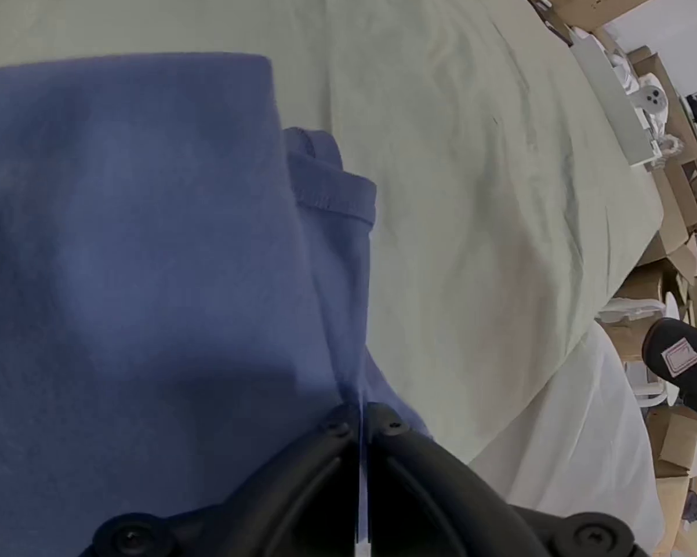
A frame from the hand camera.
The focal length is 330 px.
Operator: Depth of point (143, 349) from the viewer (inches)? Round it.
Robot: 4 inches
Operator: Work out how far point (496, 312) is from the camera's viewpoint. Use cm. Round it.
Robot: 17 centimeters
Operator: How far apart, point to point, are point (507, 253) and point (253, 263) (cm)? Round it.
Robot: 15 centimeters
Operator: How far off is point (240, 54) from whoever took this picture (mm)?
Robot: 118 millimeters
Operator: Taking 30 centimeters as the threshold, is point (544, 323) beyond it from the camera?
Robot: no
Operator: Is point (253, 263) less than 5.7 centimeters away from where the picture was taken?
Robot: no
